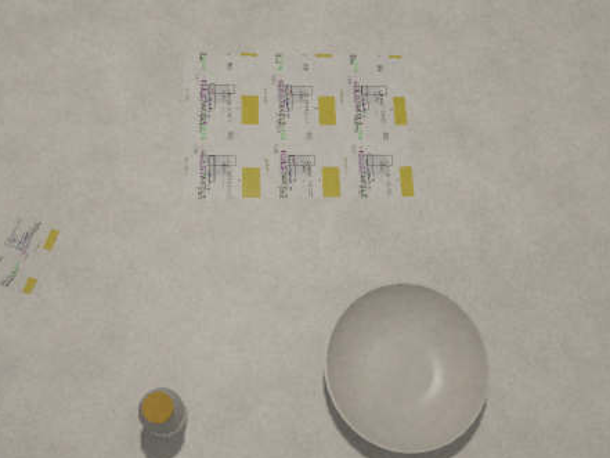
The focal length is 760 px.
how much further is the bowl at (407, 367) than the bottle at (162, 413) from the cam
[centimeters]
14.4 cm.
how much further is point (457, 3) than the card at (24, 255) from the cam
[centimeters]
16.5 cm.
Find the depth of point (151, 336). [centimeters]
90.7 cm.
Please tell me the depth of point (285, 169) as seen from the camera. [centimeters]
98.5 cm.
